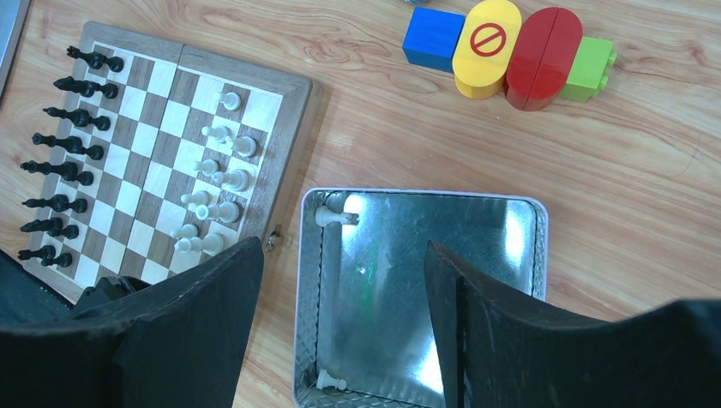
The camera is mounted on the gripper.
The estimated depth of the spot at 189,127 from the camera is 13.5 inches.
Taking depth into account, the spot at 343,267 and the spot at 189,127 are 7.7 inches apart.
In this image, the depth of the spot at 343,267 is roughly 12.6 inches.
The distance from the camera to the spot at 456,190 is 11.6 inches.
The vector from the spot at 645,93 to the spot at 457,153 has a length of 5.2 inches.
